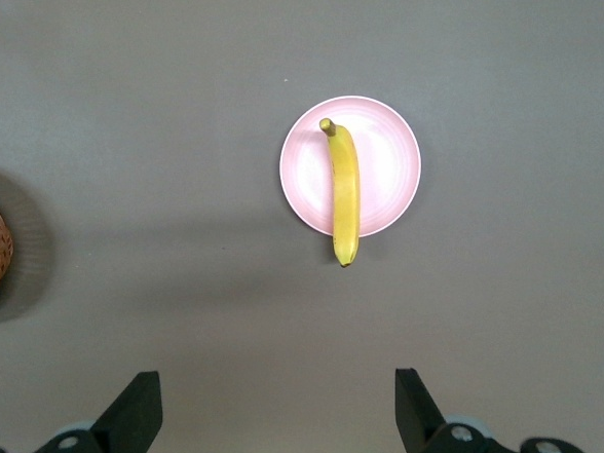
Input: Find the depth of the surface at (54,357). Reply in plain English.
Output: The z-distance from the camera to the surface at (54,357) is 0.639m.
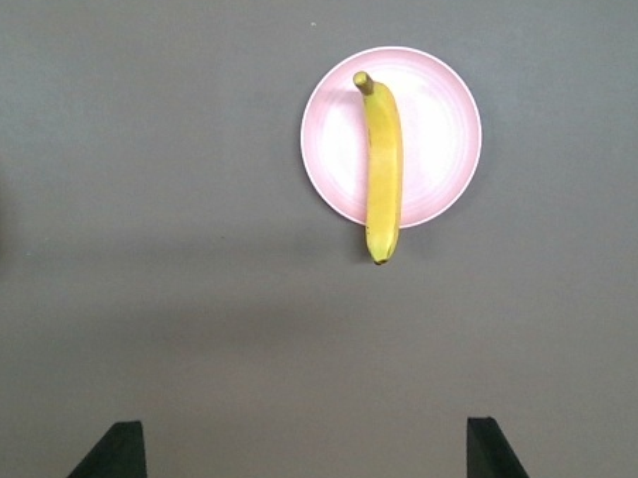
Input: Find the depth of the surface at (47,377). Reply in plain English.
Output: The z-distance from the camera to the surface at (47,377) is 0.678m.
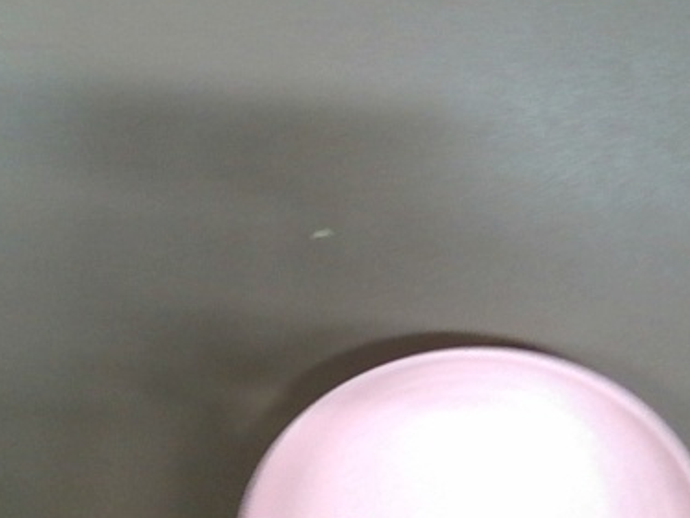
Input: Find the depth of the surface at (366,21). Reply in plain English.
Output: The z-distance from the camera to the surface at (366,21) is 0.280m.
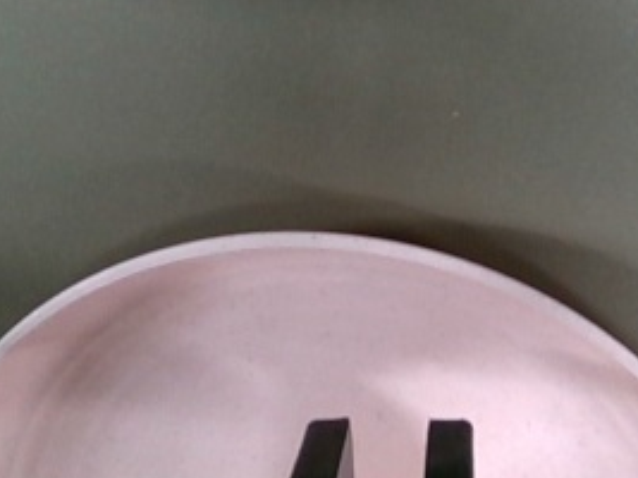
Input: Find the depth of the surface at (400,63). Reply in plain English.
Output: The z-distance from the camera to the surface at (400,63) is 0.192m.
